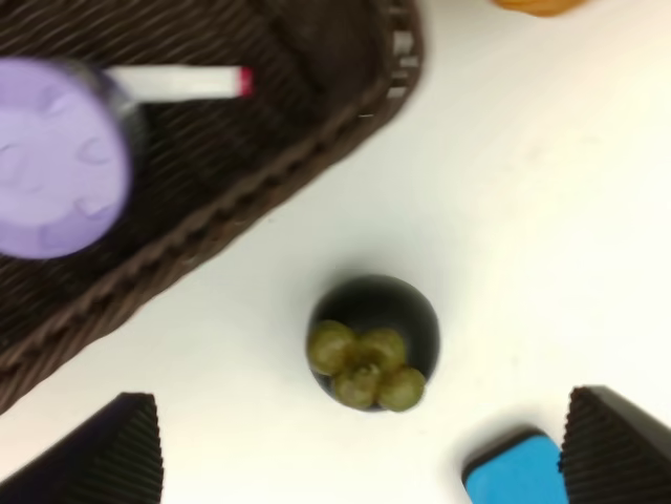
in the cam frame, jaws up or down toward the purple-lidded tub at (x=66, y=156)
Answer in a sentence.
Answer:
The gripper, to aim squarely at the purple-lidded tub at (x=66, y=156), must move in the image up.
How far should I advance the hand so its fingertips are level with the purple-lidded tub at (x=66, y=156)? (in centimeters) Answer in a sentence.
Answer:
The along-axis distance from the fingertips to the purple-lidded tub at (x=66, y=156) works out to 12.7 cm.
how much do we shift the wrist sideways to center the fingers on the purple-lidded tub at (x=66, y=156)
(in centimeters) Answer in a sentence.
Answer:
Measured sideways from the fingers, the position of the purple-lidded tub at (x=66, y=156) is 10.2 cm left.
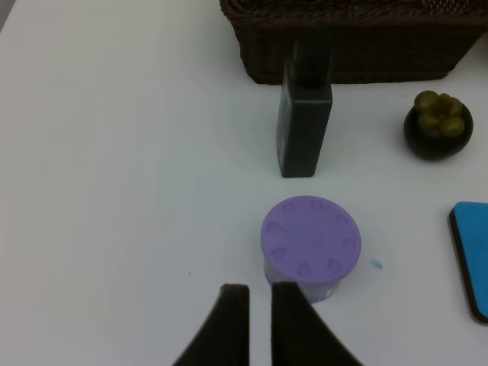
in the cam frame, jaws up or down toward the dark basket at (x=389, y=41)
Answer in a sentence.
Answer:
The gripper, to aim squarely at the dark basket at (x=389, y=41), must move in the image up.
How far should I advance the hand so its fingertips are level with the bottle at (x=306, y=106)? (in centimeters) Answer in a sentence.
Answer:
The along-axis distance from the fingertips to the bottle at (x=306, y=106) works out to 26.3 cm.
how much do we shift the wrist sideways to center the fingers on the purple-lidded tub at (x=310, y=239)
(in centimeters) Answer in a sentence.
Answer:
Measured sideways from the fingers, the position of the purple-lidded tub at (x=310, y=239) is 4.5 cm right.
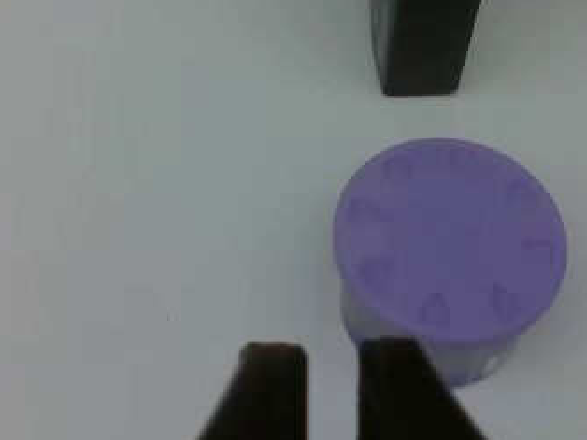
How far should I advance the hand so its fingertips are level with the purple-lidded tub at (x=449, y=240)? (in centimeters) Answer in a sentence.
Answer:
The along-axis distance from the fingertips to the purple-lidded tub at (x=449, y=240) works out to 20.4 cm.
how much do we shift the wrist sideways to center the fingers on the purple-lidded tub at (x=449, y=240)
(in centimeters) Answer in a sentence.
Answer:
Measured sideways from the fingers, the position of the purple-lidded tub at (x=449, y=240) is 4.5 cm right.
